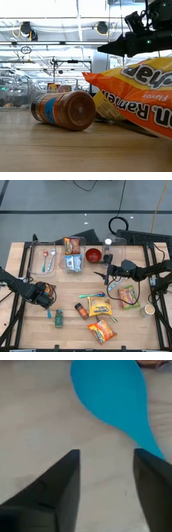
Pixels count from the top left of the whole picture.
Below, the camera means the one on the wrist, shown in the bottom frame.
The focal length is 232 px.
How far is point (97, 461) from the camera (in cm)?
14.8
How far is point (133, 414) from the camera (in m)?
0.134
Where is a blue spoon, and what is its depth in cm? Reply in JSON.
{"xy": [113, 399], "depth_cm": 13.1}
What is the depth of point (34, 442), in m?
0.148
